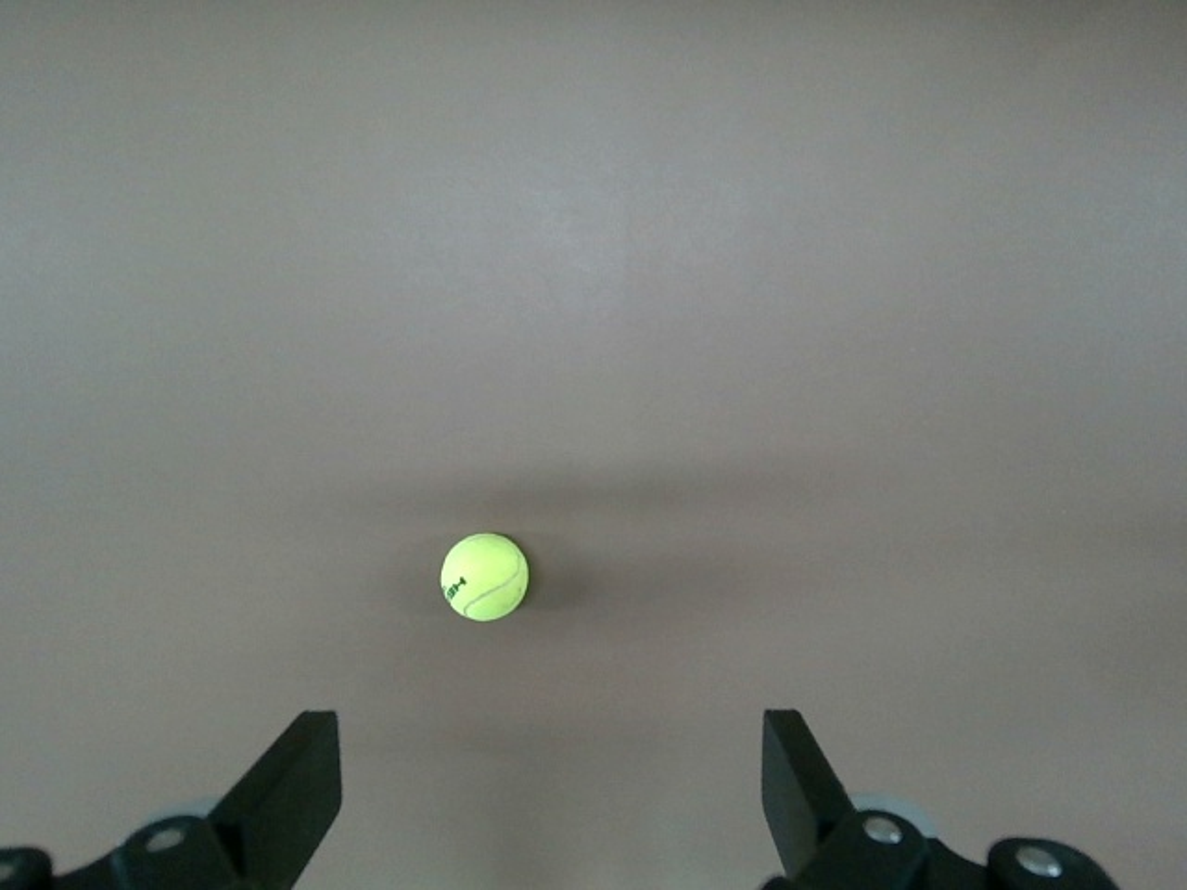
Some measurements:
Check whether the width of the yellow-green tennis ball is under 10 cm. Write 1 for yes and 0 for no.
1

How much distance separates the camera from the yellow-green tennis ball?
I'd say 53.3 cm.

